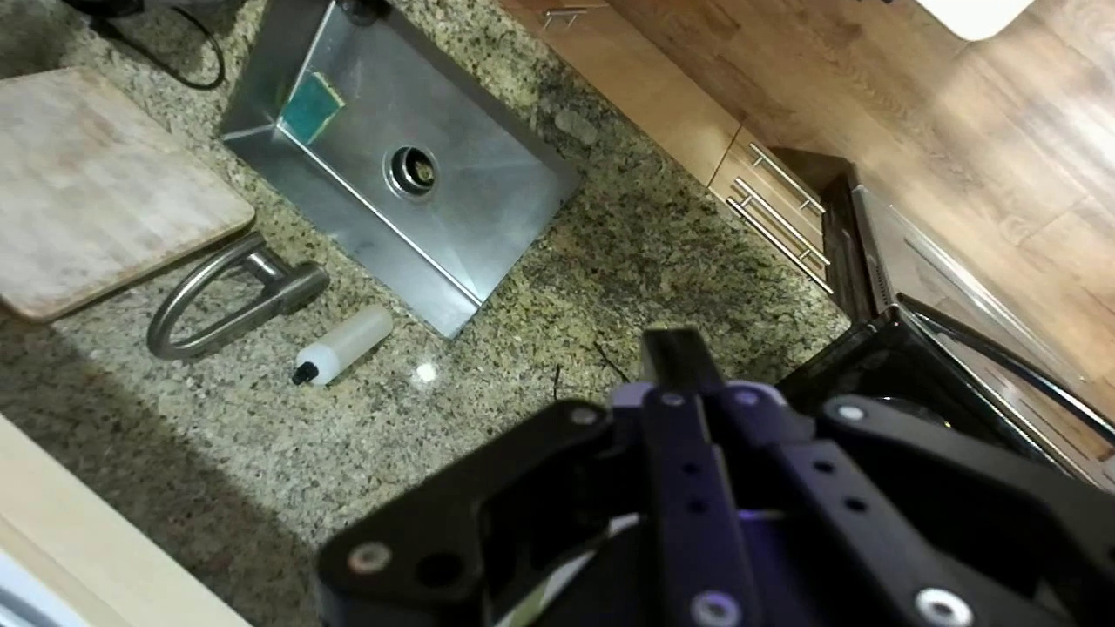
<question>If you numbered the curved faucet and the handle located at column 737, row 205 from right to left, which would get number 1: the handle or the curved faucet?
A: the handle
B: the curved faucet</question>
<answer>A</answer>
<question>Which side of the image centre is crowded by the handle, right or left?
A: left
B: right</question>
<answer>B</answer>
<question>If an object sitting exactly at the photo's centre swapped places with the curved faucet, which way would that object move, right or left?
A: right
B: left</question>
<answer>B</answer>
